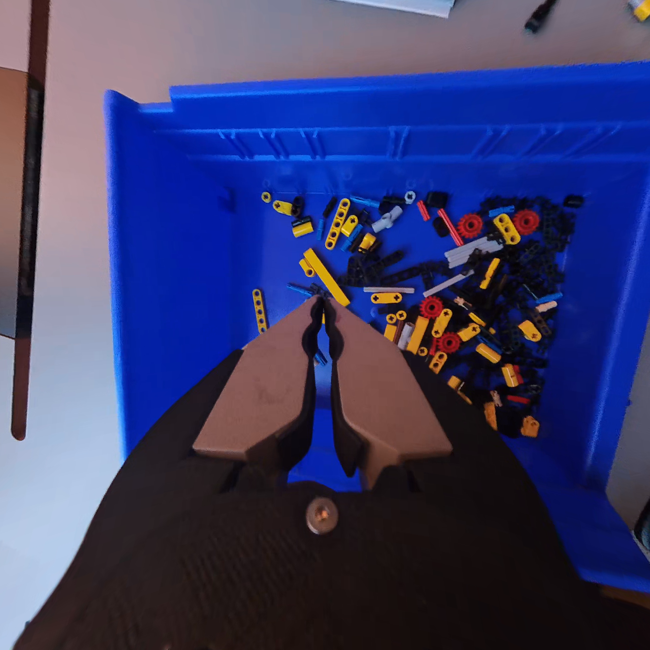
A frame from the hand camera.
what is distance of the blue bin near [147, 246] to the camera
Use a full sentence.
The distance between the lens and the blue bin near [147, 246] is 0.162 m.

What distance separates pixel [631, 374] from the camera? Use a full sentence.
The estimated depth of pixel [631, 374] from the camera is 0.160 m.

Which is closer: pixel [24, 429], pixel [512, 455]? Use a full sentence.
Looking at pixel [24, 429] and pixel [512, 455], the camera sits closer to pixel [512, 455].

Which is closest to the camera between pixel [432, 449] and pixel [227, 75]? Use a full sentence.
In the comparison between pixel [432, 449] and pixel [227, 75], the closer to the camera is pixel [432, 449].

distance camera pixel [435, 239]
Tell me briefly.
The photo places pixel [435, 239] at a depth of 0.212 m.

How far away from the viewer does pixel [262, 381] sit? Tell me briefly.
The distance between the lens and pixel [262, 381] is 0.083 m.

